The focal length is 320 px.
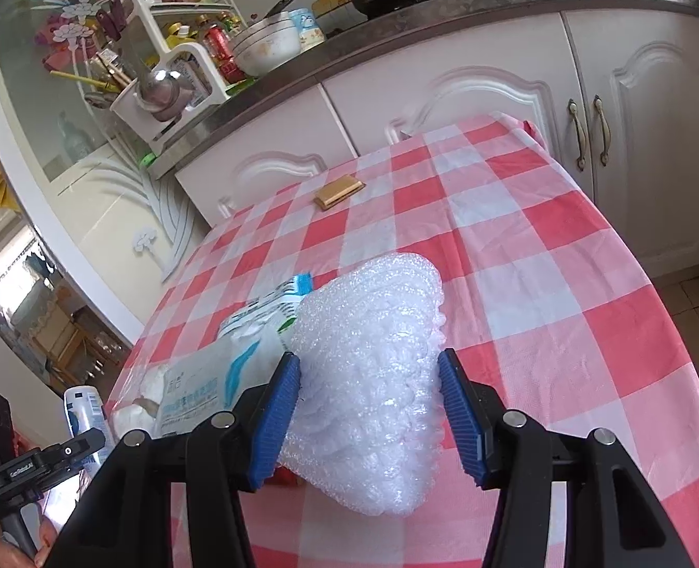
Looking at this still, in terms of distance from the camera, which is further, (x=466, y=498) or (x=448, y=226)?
(x=448, y=226)

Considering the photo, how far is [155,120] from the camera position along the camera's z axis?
47.8cm

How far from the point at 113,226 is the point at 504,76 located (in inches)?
31.61

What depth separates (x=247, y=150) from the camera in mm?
552

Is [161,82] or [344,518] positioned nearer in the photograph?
[344,518]

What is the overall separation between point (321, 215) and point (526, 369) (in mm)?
309

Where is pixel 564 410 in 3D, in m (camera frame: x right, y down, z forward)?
(0.099, 0.060, 0.115)

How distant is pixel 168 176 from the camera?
0.68 m

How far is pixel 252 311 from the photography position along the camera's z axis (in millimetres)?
269

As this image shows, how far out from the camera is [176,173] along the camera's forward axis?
0.61 m

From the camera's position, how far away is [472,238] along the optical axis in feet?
0.76

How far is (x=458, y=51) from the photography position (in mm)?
362

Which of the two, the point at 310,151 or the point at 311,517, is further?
the point at 310,151

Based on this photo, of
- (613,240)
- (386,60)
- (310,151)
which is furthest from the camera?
(310,151)

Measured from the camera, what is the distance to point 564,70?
0.33m

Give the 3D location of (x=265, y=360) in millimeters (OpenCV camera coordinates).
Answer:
(-50, 45, 180)

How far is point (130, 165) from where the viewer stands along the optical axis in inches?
22.94

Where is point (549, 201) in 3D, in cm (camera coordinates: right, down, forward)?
(16.2, -6.7, 21.5)

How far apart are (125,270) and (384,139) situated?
0.59 meters

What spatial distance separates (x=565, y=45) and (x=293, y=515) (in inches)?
24.77

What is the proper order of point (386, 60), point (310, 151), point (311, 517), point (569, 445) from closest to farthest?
point (569, 445), point (311, 517), point (386, 60), point (310, 151)

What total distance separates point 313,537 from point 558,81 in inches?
23.91

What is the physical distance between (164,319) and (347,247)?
306 mm
